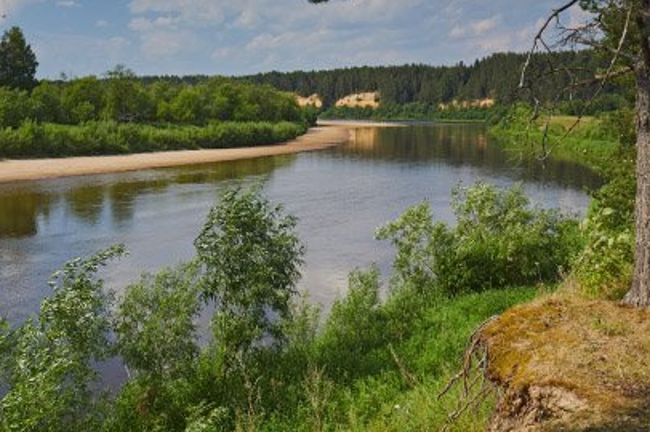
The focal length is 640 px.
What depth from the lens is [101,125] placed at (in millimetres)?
69470

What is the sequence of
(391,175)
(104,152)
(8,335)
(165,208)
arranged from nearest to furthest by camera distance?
(8,335), (165,208), (391,175), (104,152)

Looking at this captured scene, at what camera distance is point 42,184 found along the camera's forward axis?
1773 inches

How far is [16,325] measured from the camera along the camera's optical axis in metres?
15.3

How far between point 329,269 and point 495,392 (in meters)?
14.2

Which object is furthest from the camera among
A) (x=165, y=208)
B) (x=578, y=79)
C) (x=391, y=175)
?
(x=391, y=175)

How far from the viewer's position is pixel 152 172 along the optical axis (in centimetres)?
5517

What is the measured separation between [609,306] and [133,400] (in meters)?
7.11

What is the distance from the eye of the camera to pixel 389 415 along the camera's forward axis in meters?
8.60

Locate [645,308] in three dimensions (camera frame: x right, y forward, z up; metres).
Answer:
(3.67, 8.26, -1.04)

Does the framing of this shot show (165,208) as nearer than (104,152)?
Yes

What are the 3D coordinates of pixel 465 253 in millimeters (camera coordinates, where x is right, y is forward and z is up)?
(3345, 16696, -878)

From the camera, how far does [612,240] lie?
10029 mm

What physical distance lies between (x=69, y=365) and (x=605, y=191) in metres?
11.6

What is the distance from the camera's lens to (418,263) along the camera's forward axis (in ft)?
57.2

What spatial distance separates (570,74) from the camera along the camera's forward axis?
8.33m

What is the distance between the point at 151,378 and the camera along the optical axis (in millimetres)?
10777

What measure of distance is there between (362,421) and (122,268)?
580 inches

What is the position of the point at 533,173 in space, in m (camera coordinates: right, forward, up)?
(14.98, 49.94, 3.27)

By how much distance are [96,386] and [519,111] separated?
8.89 meters

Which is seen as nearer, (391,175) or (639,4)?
(639,4)

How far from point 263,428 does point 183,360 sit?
2563mm

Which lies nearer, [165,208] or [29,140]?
[165,208]
